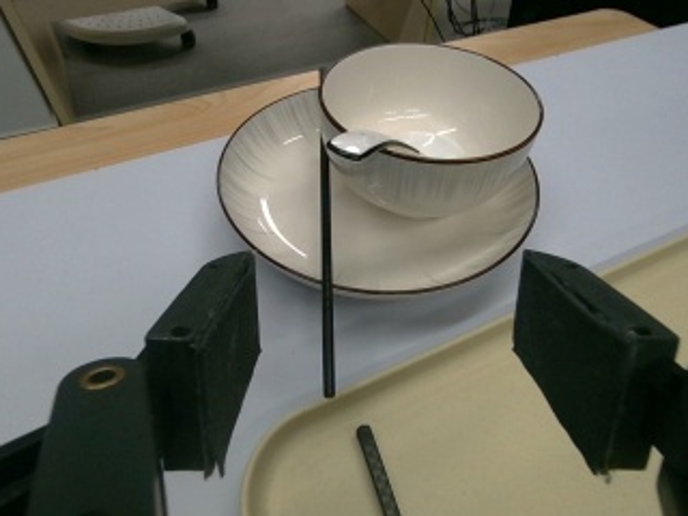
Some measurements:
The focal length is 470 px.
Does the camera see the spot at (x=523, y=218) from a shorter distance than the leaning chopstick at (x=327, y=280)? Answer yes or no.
No

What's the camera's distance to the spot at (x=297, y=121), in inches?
12.3 in

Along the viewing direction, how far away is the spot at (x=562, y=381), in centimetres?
8.4 cm

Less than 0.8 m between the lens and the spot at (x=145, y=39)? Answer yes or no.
No

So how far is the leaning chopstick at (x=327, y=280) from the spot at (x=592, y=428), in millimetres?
144 mm

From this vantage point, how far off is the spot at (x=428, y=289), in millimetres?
212 mm

